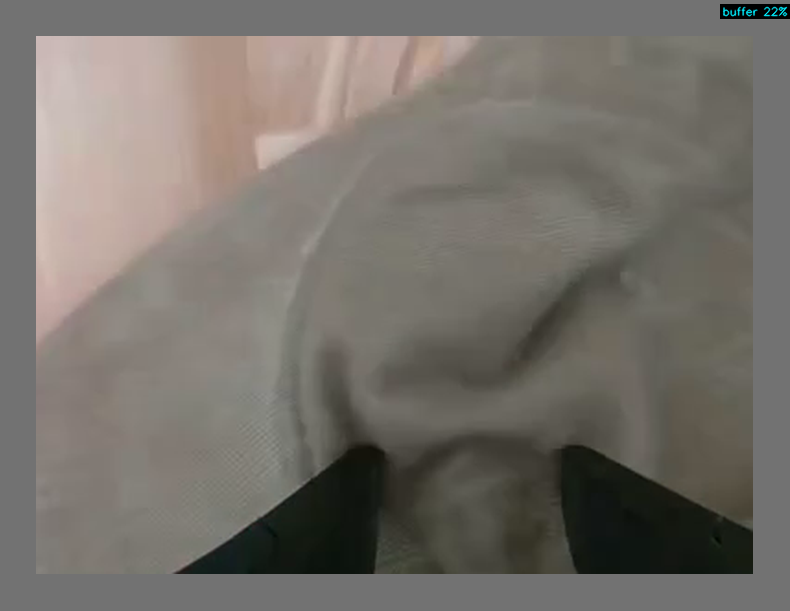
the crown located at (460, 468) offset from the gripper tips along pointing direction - 1.3 cm.
